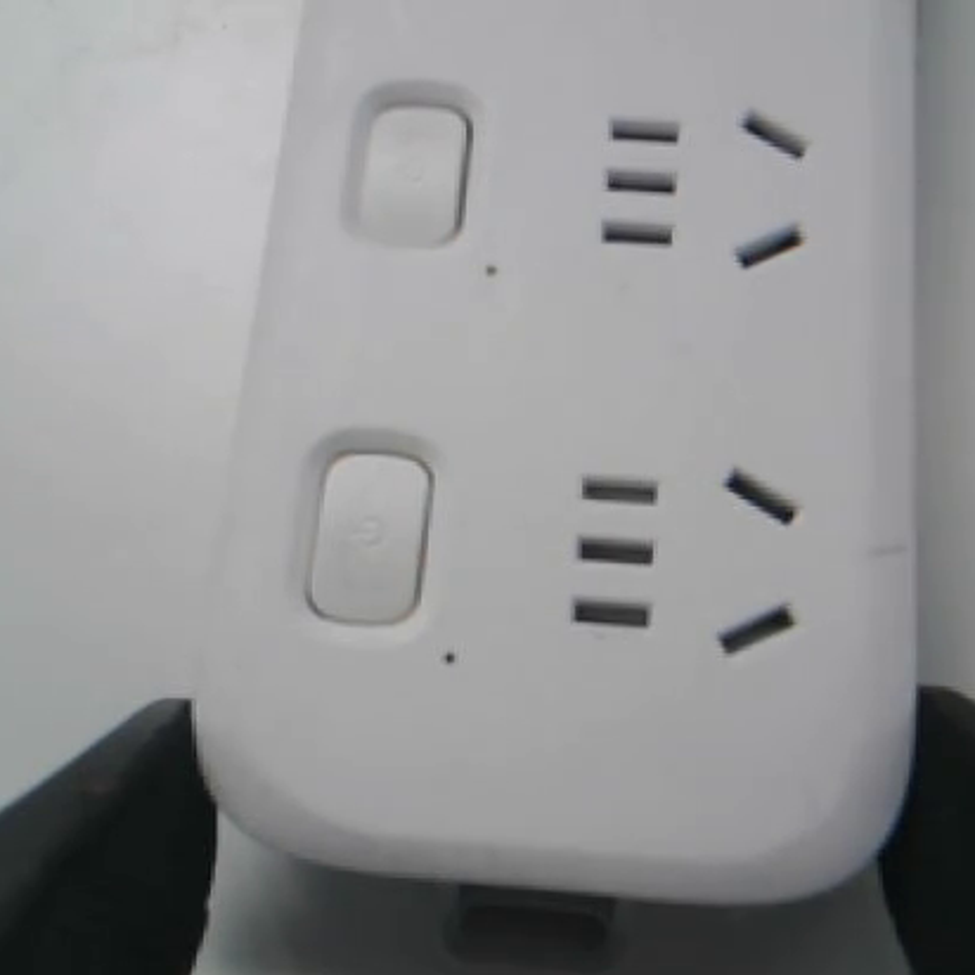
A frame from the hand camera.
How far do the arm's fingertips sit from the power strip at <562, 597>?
0.029 metres
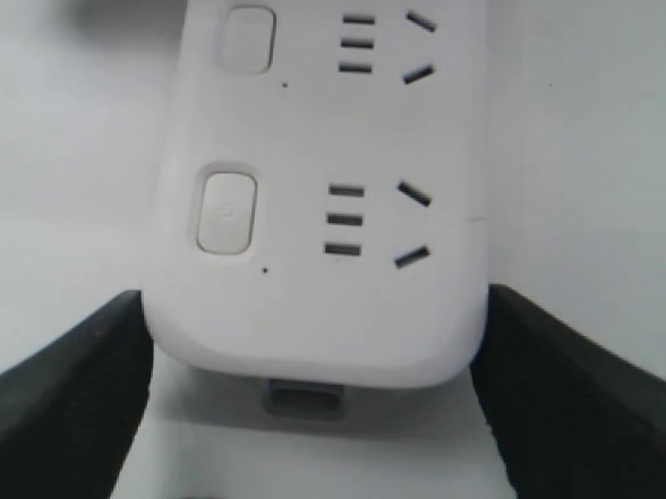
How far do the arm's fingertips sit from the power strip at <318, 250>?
0.027 metres
